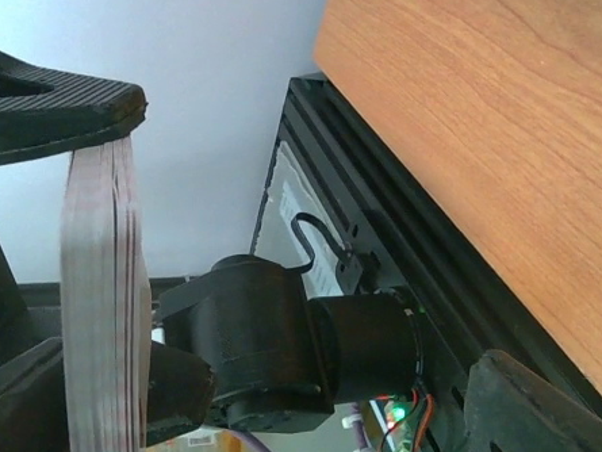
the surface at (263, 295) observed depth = 278 mm.
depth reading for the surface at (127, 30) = 461 mm.
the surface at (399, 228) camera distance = 365 mm.
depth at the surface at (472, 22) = 283 mm.
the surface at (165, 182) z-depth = 578 mm.
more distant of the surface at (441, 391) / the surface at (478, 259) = The surface at (478, 259).
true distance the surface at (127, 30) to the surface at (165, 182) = 174 mm.
